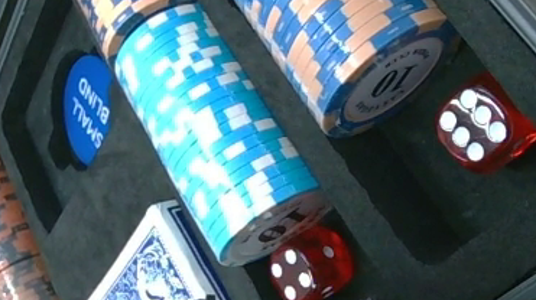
What depth does the camera see the case at? Tell me briefly. Answer: The camera's distance to the case comes out to 0.135m.
Grasp planning: width of the red die seen at [311, 261]? Use a full sentence. Answer: The physical width of the red die seen at [311, 261] comes out to 0.023m.
Tell me how far it is between the case seen at [473, 244] and the red die seen at [311, 261]. Use a full sentence. Answer: The vector from the case seen at [473, 244] to the red die seen at [311, 261] has a length of 0.053m.
